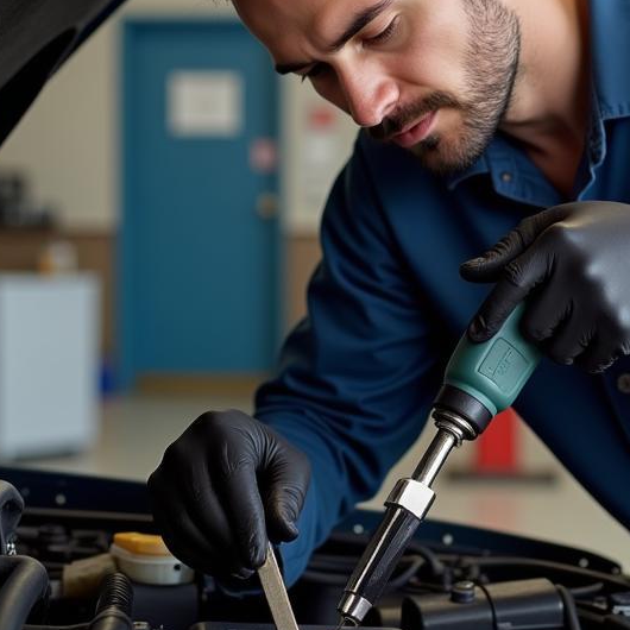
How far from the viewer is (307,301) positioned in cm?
153

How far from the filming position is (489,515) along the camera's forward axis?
15.4ft

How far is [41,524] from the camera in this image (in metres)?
1.37

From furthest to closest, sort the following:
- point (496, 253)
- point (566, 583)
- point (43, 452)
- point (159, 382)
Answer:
point (159, 382) → point (43, 452) → point (566, 583) → point (496, 253)

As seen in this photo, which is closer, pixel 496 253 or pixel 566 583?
pixel 496 253

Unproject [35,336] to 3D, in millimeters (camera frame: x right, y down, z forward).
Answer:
(-1131, 86, 5715)

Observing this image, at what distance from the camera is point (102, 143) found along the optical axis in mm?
8335

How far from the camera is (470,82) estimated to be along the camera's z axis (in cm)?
122

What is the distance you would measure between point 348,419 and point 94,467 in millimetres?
4205

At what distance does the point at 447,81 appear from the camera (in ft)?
3.92

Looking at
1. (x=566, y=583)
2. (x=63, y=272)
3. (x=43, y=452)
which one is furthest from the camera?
(x=63, y=272)

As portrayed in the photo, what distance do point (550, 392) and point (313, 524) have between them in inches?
10.0

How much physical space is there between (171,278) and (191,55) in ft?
4.43

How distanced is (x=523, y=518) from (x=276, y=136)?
13.6 feet

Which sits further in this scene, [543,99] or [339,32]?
[543,99]

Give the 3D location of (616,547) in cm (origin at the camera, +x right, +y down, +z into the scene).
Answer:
(87, 67, 398)

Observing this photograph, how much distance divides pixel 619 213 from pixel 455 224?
426 mm

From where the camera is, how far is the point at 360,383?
1.43m

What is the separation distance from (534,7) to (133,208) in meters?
7.26

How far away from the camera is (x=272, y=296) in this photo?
8.37m

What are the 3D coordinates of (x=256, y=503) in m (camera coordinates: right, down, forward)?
(-0.05, 0.15, 1.11)

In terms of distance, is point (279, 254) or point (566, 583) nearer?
point (566, 583)

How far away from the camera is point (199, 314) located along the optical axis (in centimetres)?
842
